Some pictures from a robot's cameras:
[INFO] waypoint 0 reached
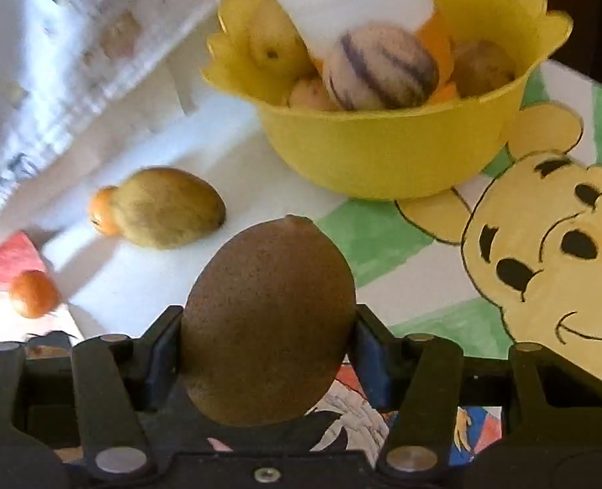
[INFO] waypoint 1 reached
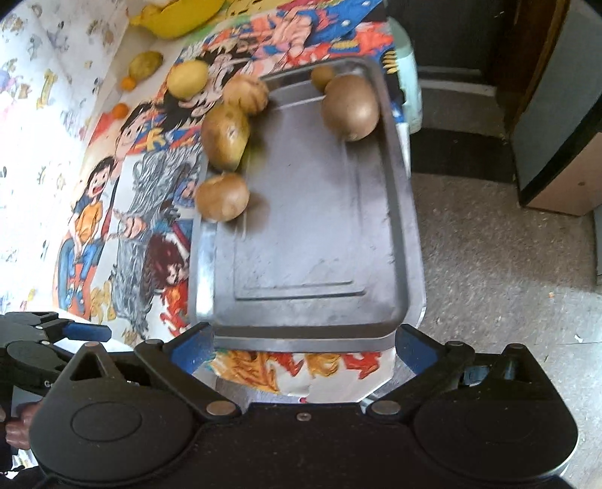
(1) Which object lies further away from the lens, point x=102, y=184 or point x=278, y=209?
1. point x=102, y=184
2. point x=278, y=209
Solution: 1
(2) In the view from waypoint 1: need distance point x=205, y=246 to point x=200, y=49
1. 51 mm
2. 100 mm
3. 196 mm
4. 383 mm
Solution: 4
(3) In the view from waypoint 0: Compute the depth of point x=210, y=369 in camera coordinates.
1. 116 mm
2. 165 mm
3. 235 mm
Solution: 1
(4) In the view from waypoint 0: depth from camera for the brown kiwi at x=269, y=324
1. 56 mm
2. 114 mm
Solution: 2
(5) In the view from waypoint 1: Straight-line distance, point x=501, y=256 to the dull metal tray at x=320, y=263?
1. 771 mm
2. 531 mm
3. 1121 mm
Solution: 1
